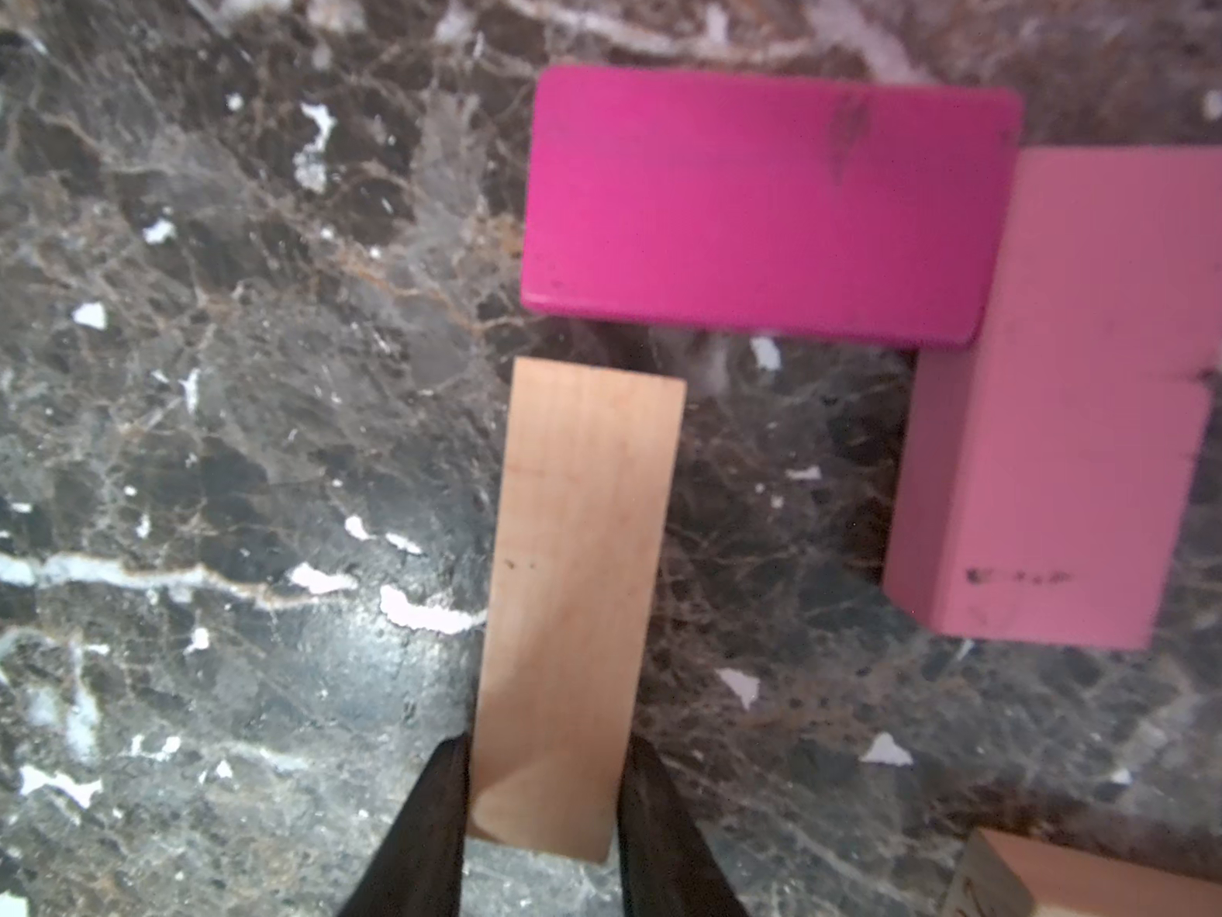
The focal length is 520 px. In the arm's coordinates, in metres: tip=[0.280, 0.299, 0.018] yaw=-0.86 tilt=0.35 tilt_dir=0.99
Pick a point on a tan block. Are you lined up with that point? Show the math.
Tan block: pixel (578, 598)
Where the gripper would land: (540, 762)
Error right in the picture ≈ 0.007 m
Error up in the picture ≈ 0.034 m
Picture right, in the arm's axes = (cos(yaw), sin(yaw)) = (cos(-0.86), sin(-0.86)) = (0.652, -0.758)
Picture up, in the arm's axes = (-sin(yaw), cos(yaw)) = (0.758, 0.652)
Move = error right × picture right + error up × picture up = 0.007 × (0.652, -0.758) + 0.034 × (0.758, 0.652) = (0.030, 0.017) m
Goal = tip + move = (0.280, 0.299) + (0.030, 0.017) = (0.310, 0.316) m
Length of the move = √(0.030² + 0.017²) = 0.034 m
Lined up (within 0.02 m)? 0.034 ≥ 0.02, so no
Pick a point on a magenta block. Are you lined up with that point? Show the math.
Magenta block: pixel (765, 202)
Where the gripper would land: (540, 762)
Error right in the picture ≈ 0.030 m
Error up in the picture ≈ 0.085 m
Picture right, in the arm's axes = (cos(yaw), sin(yaw)) = (cos(-0.86), sin(-0.86)) = (0.652, -0.758)
Picture up, in the arm's axes = (-sin(yaw), cos(yaw)) = (0.758, 0.652)
Move = error right × picture right + error up × picture up = 0.030 × (0.652, -0.758) + 0.085 × (0.758, 0.652) = (0.084, 0.033) m
Goal = tip + move = (0.280, 0.299) + (0.084, 0.033) = (0.364, 0.332) m
Length of the move = √(0.084² + 0.033²) = 0.090 m
Lined up (within 0.02 m)? 0.090 ≥ 0.02, so no
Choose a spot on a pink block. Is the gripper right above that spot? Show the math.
Pink block: pixel (1082, 396)
Where the gripper would land: (540, 762)
Error right in the picture ≈ 0.072 m
Error up in the picture ≈ 0.062 m
Picture right, in the arm's axes = (cos(yaw), sin(yaw)) = (cos(-0.86), sin(-0.86)) = (0.652, -0.758)
Picture up, in the arm's axes = (-sin(yaw), cos(yaw)) = (0.758, 0.652)
Move = error right × picture right + error up × picture up = 0.072 × (0.652, -0.758) + 0.062 × (0.758, 0.652) = (0.094, -0.014) m
Goal = tip + move = (0.280, 0.299) + (0.094, -0.014) = (0.374, 0.285) m
Length of the move = √(0.094² + (-0.014)²) = 0.095 m
Lined up (within 0.02 m)? 0.095 ≥ 0.02, so no
